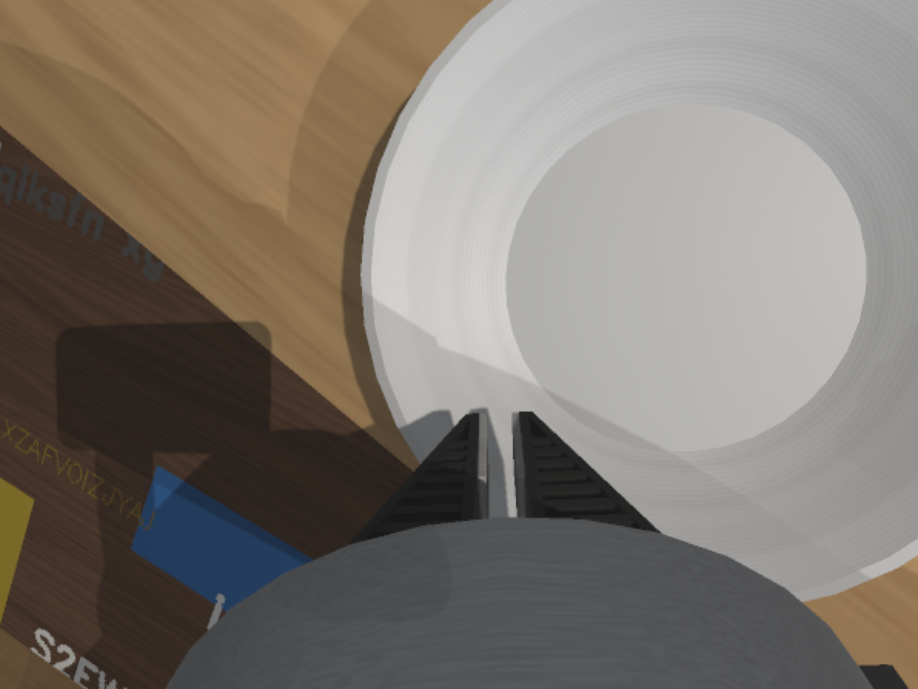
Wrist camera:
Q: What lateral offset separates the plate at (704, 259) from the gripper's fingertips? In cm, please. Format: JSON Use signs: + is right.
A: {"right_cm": 5.4}
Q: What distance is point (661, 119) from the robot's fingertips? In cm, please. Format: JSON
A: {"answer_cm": 9.3}
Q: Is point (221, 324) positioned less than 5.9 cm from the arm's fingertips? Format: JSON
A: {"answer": false}
